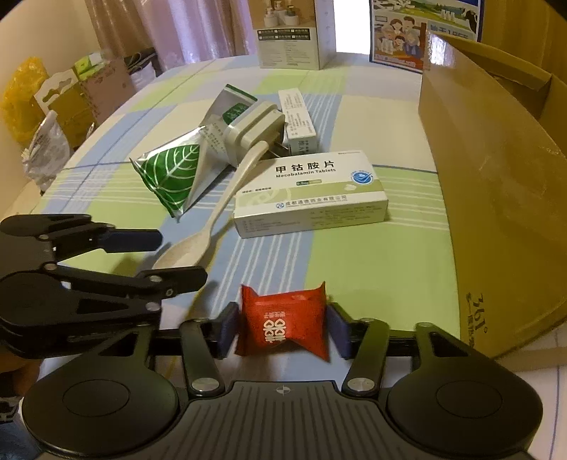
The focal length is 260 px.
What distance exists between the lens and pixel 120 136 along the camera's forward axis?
0.38 metres

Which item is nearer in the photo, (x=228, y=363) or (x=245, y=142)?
(x=228, y=363)

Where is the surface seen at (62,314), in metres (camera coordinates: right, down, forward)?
(-0.088, 0.027, 0.077)

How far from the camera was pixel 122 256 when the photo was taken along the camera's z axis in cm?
22.1

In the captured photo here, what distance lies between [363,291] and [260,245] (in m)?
0.09

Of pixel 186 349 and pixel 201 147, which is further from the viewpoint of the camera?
pixel 201 147

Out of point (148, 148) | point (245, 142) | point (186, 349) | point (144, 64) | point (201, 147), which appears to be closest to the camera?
point (186, 349)

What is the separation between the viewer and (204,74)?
0.49 m

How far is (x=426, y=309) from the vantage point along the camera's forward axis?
0.522 ft

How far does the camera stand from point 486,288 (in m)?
0.12

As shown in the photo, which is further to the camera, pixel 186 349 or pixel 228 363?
pixel 228 363

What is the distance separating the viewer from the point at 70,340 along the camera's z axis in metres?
0.08

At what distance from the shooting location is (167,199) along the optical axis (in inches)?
9.35

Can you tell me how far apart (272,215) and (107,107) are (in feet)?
4.00

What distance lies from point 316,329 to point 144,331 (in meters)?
0.08

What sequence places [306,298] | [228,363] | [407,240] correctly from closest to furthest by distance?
[306,298]
[228,363]
[407,240]

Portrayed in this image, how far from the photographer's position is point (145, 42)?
1.12 meters

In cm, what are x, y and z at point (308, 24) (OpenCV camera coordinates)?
(4.7, -39.2, 34.7)

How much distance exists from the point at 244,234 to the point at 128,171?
223 millimetres

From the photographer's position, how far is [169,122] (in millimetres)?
369

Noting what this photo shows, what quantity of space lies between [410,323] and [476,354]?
9.9 cm

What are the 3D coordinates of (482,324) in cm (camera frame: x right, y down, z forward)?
(11.3, 4.4, 11.3)

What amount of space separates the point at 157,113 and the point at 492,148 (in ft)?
1.62
